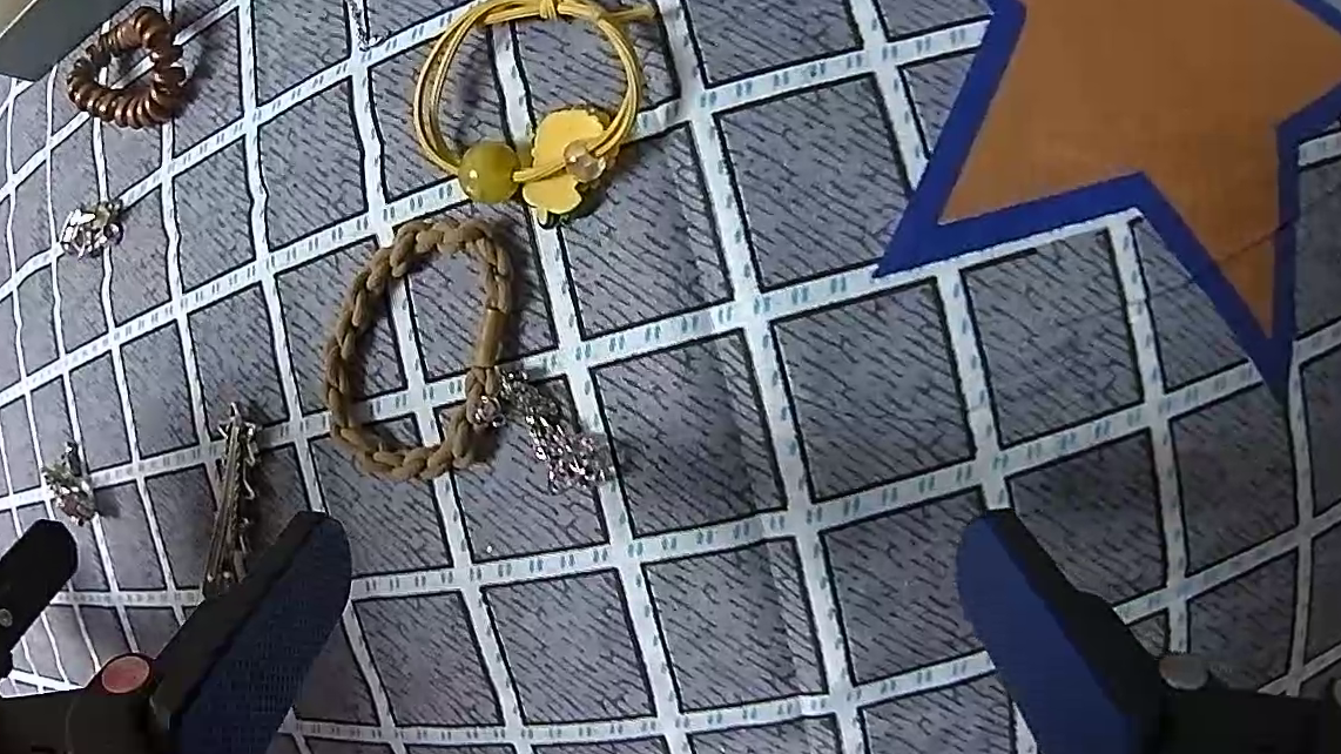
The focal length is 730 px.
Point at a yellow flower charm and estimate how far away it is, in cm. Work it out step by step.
Location: (563, 134)
Opposite edges: (555, 216), (582, 109)
Size in the image = sqrt((582 - 555)^2 + (216 - 109)^2) = 110 px
Actual size: about 2.3 cm
Depth = focal length * actual size / size in the image = 730 * 2.3 / 110 = 15.3 cm
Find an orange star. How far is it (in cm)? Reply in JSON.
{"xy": [1150, 71], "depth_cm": 12.2}
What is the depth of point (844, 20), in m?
0.138
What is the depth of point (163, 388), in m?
0.182
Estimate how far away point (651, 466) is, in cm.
14.7
